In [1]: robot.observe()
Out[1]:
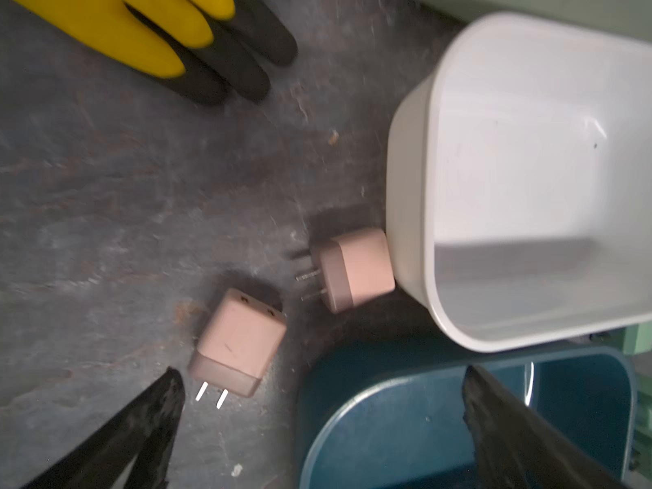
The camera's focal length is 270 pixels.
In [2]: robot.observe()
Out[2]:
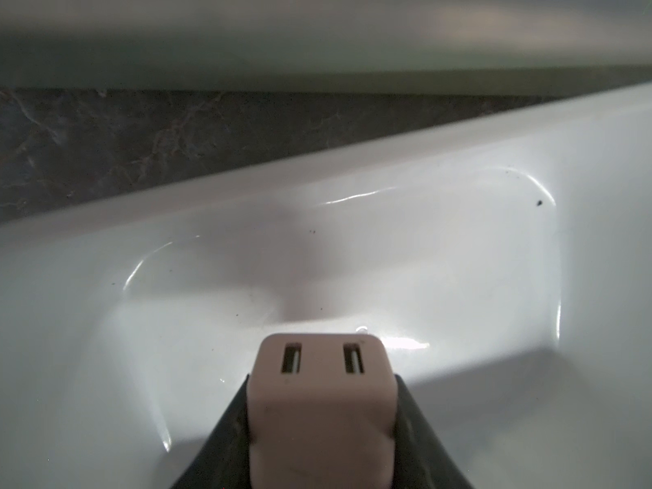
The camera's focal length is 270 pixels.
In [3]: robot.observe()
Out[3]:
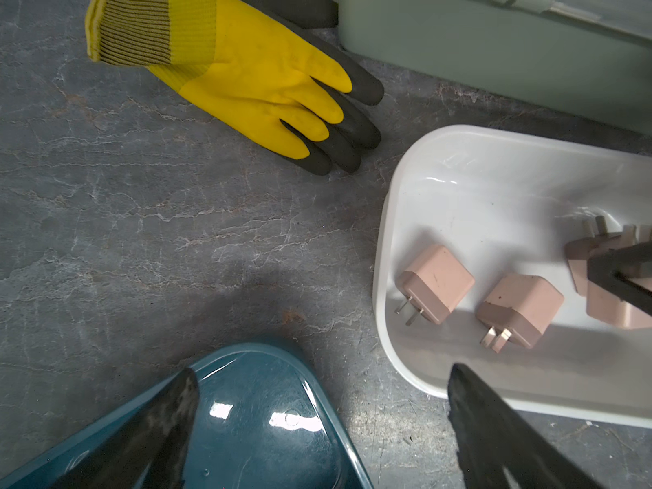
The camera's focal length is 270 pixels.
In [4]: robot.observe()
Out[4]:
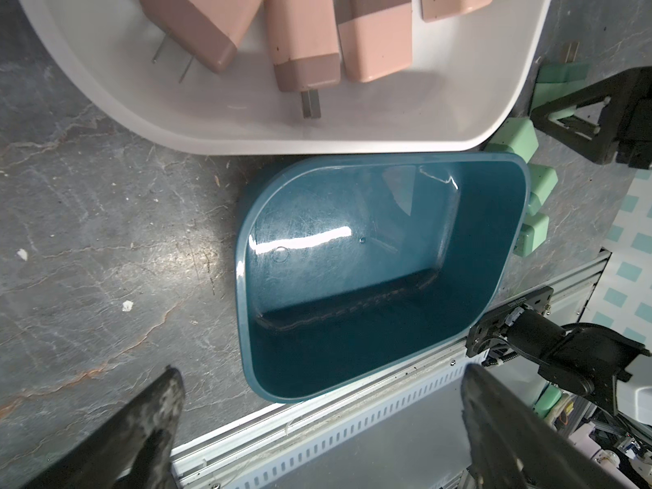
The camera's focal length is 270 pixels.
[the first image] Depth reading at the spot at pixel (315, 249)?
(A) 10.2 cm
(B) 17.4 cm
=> B
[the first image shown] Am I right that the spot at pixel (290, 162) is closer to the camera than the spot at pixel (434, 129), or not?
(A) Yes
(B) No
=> B
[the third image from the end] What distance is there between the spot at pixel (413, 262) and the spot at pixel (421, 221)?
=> 1.8 cm.
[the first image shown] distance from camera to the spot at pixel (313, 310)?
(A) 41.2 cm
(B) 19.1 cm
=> B
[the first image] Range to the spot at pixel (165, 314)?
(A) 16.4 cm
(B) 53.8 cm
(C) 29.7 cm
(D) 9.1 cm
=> A
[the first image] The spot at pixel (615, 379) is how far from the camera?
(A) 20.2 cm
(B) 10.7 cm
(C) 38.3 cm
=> A
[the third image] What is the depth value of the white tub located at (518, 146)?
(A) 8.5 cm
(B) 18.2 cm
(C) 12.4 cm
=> B
